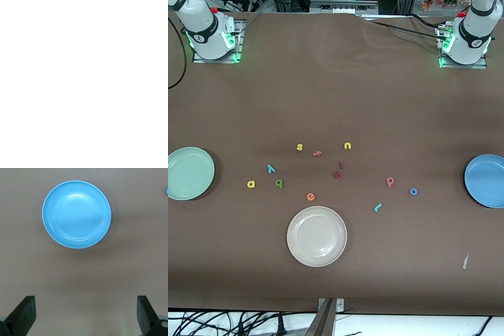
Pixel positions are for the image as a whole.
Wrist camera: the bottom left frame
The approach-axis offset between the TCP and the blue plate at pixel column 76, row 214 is 359 mm.
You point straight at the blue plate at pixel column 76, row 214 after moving 53 mm to the left and 89 mm up.
